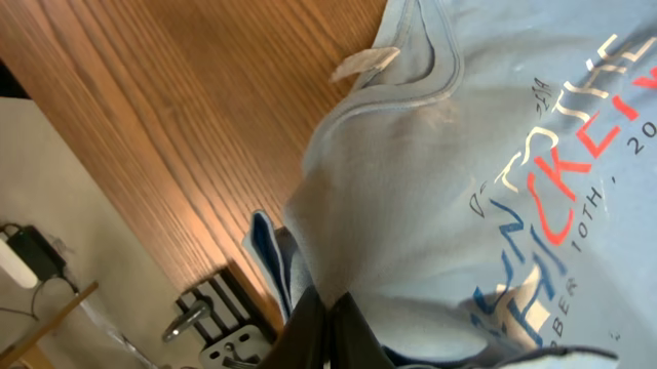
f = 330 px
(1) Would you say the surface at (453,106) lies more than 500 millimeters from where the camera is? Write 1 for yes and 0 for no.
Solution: 0
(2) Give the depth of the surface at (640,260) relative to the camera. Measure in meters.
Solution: Looking through the camera, the surface at (640,260) is about 0.275 meters away.
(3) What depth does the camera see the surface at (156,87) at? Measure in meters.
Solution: The range from the camera to the surface at (156,87) is 0.299 meters.
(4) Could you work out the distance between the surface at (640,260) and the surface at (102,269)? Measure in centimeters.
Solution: Measured in 3D, the distance from the surface at (640,260) to the surface at (102,269) is 153.6 centimeters.
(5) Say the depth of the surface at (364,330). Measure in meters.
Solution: The z-distance from the camera to the surface at (364,330) is 0.067 meters.
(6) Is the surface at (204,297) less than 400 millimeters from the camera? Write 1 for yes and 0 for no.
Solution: 1
